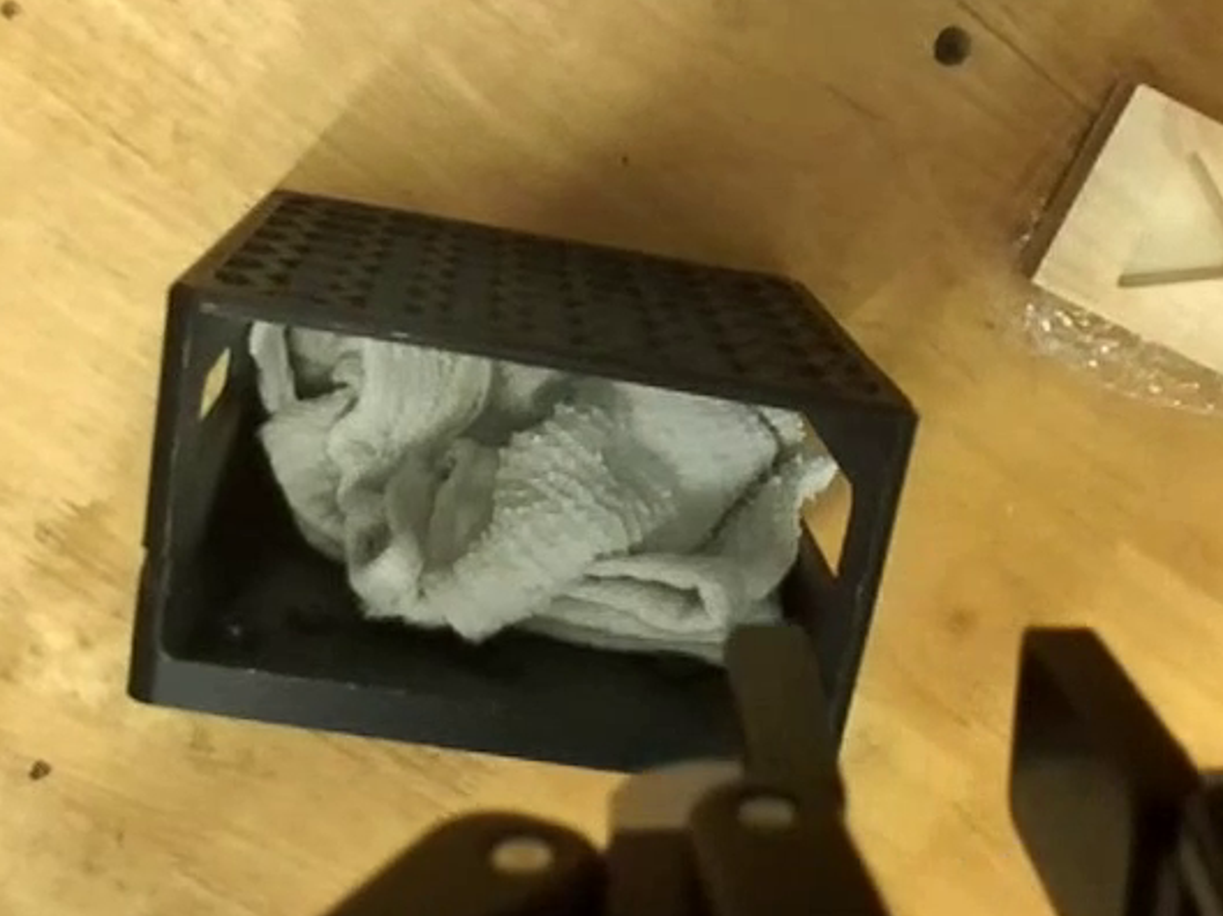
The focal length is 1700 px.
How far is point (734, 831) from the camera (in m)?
0.125
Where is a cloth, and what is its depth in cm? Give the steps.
Location: (539, 500)
Edge pixels: (268, 462), (795, 553)
Size in the image = √((795 − 268)² + (553 − 462)²) = 535 px
True size ≈ 11.0 cm
Distance from the camera = focal length × true size / size in the image = 1700 × 11.0 / 535 = 35.0 cm
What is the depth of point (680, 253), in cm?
42.4
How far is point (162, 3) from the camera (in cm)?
39.9
